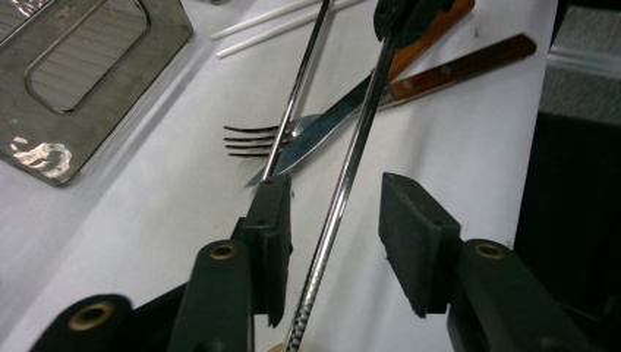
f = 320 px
Estimate, in the real 3D scene, the distance from the fork located at (252, 138) to the knife located at (322, 132). (Unit: centimeters) No need to be exact. 4 centimetres
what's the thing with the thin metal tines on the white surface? it's a fork.
How much distance lies between the spot at pixel (176, 173) and the spot at pixel (129, 219), point to point, in centimeters? No need to be exact. 4 centimetres
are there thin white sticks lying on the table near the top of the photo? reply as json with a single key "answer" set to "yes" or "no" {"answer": "yes"}
For this image, is the spot at pixel (448, 109) less than 10 centimetres away from the camera? Write 1 for yes and 0 for no. 0
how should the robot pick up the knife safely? grip the wooden handle, not the blade
So how much further back is the spot at pixel (356, 28) than the knife located at (322, 132), then, in centimeters? No need to be exact. 5 centimetres
